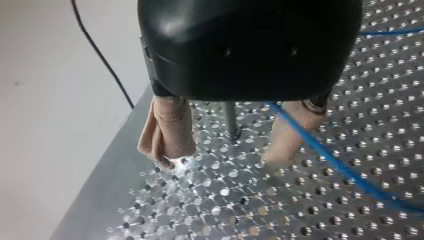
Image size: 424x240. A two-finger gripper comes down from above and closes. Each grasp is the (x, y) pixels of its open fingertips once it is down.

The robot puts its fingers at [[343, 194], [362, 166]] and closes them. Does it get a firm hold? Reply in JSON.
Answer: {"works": true}

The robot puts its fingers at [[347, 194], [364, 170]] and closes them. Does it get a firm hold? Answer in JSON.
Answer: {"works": true}

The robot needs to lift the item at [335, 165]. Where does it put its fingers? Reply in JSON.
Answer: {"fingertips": [[339, 188], [360, 165]]}

